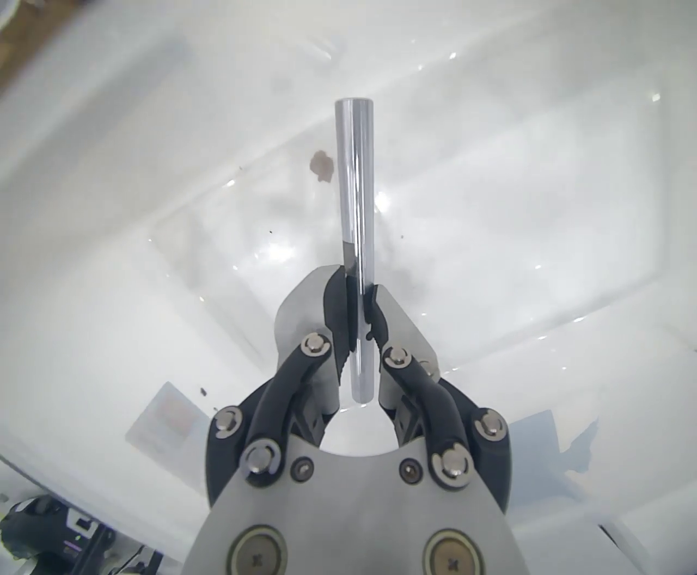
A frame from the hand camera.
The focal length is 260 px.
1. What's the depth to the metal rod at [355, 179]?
Estimated at 4.1 inches.
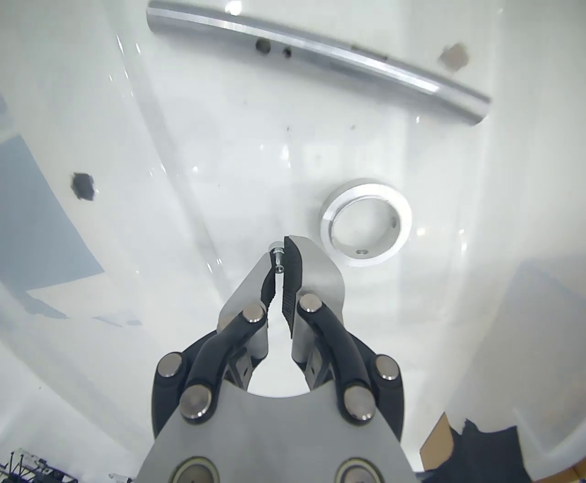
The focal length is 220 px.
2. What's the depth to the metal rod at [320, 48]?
Estimated at 3.6 inches.
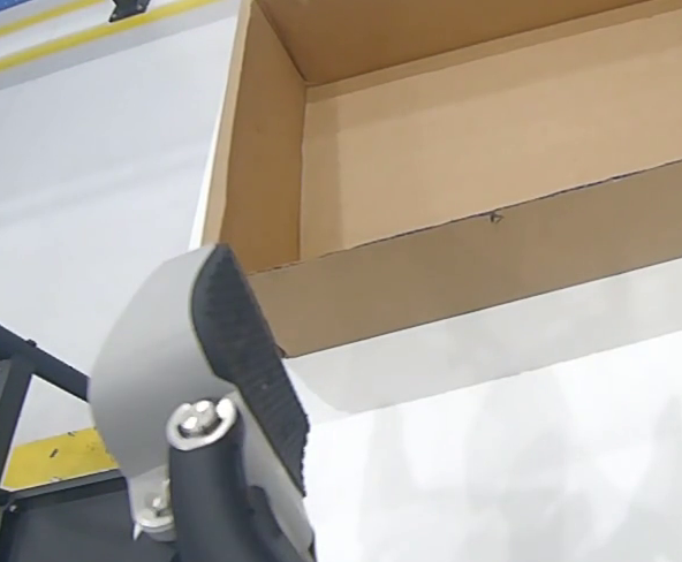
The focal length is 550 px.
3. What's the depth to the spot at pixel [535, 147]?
Estimated at 11.5 inches.
